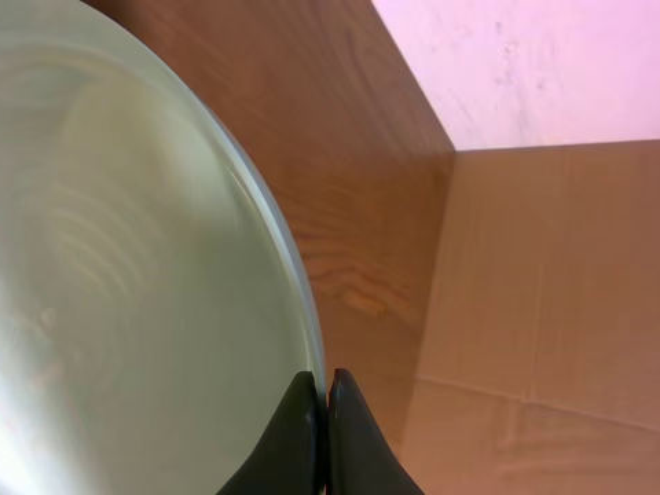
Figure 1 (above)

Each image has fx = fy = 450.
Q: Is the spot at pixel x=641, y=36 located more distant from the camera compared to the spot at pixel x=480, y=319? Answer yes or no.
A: No
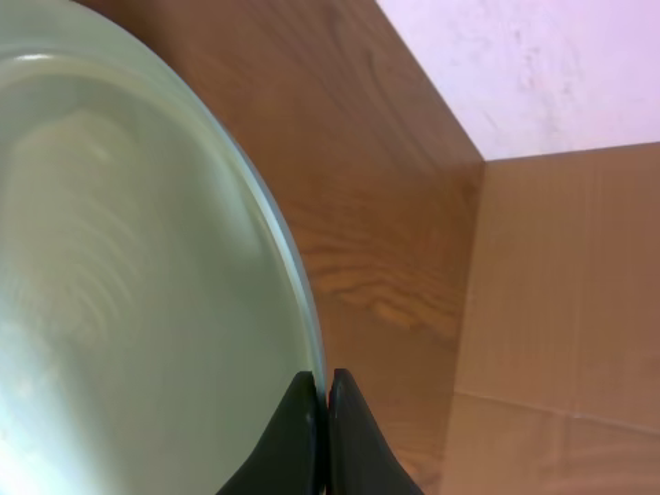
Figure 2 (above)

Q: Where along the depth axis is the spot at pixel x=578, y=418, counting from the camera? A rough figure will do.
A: 624 millimetres
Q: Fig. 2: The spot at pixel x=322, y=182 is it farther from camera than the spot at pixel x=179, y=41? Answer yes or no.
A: Yes
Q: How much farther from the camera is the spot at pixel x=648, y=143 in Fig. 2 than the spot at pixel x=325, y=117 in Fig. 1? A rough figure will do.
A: 220 millimetres
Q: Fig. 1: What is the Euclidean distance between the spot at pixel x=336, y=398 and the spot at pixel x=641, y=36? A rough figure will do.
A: 646 millimetres
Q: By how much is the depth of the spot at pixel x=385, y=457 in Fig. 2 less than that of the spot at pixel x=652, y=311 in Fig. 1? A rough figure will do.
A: 555 millimetres
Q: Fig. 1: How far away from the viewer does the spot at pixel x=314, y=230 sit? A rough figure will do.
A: 467 millimetres
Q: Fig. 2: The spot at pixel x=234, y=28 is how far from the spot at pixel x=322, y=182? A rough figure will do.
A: 162 millimetres
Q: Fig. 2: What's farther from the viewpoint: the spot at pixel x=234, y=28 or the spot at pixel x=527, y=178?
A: The spot at pixel x=527, y=178
